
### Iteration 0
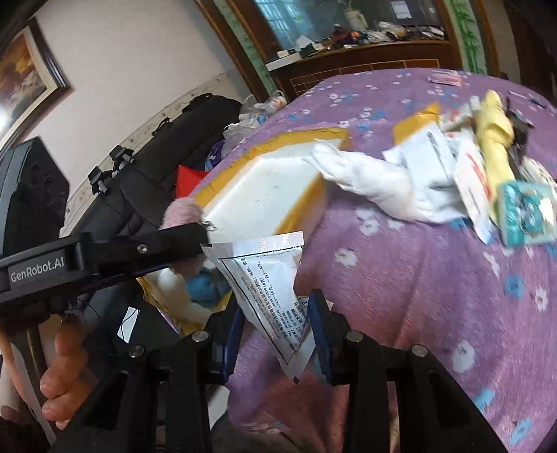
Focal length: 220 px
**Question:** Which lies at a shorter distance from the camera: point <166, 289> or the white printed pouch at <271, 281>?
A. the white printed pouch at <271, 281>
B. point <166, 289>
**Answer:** A

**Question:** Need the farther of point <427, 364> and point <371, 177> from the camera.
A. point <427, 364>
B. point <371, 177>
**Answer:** B


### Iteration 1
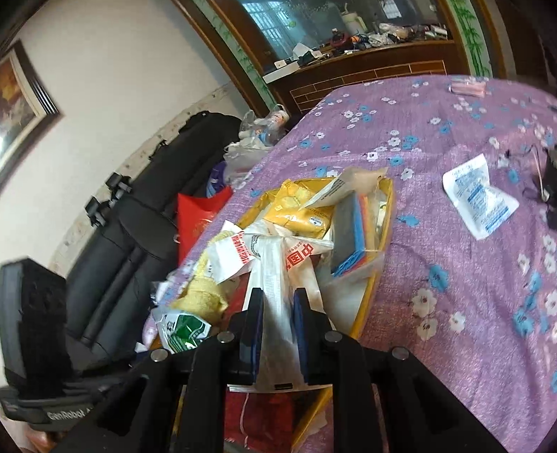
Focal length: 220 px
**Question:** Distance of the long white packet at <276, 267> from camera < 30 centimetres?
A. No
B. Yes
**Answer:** B

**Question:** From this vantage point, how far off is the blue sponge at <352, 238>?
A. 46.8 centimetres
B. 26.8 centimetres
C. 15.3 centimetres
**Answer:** C

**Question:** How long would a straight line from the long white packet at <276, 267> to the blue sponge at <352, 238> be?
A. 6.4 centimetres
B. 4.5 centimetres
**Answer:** A

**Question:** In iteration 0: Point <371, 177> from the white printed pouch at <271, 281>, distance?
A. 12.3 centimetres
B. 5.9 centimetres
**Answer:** A

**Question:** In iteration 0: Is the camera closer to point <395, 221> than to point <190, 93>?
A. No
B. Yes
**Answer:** B

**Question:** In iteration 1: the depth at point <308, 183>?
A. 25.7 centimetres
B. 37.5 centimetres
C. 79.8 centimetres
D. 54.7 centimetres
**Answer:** A

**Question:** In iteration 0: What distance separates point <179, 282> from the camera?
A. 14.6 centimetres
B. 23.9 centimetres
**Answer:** B

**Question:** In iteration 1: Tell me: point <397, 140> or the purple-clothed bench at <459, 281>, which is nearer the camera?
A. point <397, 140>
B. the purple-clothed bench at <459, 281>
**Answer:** B

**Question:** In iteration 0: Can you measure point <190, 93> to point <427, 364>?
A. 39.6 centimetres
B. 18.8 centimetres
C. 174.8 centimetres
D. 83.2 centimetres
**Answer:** C

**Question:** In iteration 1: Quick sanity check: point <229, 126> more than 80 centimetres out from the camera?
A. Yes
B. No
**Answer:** A

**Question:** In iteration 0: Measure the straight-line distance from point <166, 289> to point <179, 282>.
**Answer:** 2.0 centimetres.

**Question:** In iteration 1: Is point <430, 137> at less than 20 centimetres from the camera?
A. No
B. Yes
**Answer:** A

